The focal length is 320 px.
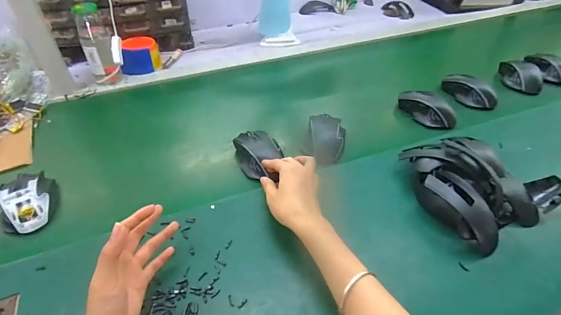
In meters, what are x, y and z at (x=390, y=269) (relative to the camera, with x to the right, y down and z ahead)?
(0.150, 0.154, 0.457)

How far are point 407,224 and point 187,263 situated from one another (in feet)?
1.04

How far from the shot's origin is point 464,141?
0.55 m

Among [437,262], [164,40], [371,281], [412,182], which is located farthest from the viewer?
[164,40]

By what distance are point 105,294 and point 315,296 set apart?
0.23 metres

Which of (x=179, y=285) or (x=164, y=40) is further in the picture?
(x=164, y=40)

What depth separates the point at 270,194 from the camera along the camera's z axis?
17.15 inches

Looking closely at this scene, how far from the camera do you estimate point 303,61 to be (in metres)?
0.86

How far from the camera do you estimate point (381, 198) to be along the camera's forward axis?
0.52 m

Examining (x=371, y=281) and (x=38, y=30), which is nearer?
(x=371, y=281)

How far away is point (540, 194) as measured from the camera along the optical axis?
48.7 centimetres

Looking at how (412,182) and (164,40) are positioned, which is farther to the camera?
(164,40)

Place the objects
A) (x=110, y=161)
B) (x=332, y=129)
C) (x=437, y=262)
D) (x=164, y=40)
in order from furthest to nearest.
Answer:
(x=164, y=40) → (x=110, y=161) → (x=332, y=129) → (x=437, y=262)

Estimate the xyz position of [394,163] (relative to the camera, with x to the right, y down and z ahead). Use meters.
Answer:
(0.183, 0.010, 0.535)

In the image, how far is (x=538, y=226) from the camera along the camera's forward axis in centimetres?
48.0

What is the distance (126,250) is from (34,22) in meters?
0.52

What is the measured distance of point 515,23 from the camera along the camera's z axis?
47.91 inches

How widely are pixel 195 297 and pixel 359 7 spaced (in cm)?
105.8

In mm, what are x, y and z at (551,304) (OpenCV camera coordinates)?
(311, 170, 393)

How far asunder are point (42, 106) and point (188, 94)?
310mm

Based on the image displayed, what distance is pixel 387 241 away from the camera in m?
0.48

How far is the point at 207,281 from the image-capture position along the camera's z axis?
0.40 metres

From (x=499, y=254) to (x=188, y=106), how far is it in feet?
2.26
